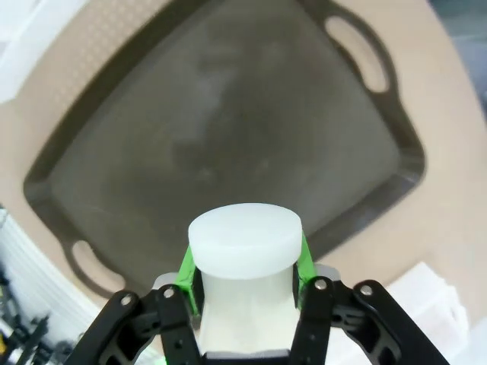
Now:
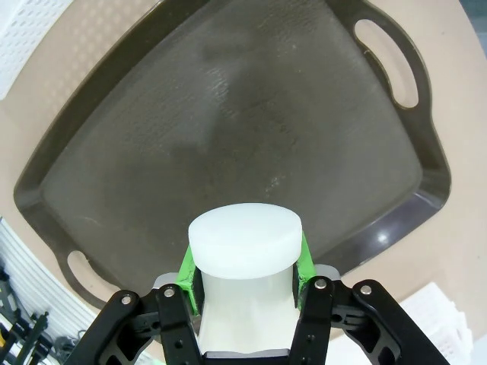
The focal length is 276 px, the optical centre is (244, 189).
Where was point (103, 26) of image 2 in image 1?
[108, 31]
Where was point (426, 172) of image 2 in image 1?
[402, 151]
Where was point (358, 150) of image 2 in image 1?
[337, 133]
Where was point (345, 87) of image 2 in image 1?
[322, 78]
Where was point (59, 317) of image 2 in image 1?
[60, 321]
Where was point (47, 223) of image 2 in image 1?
[53, 214]
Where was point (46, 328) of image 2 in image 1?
[46, 332]
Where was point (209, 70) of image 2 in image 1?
[203, 67]
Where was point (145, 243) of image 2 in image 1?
[147, 229]
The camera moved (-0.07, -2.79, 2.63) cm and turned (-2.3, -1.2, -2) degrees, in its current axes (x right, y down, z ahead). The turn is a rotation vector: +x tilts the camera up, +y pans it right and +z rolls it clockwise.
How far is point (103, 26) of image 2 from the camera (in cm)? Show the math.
Same point in image 1: (108, 31)
Lens distortion: too large to triangulate
Depth by eye ≈ 19.3 cm
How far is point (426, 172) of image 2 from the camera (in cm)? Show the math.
Same point in image 1: (402, 151)
Lens distortion: too large to triangulate
Depth by eye ≈ 22.7 cm
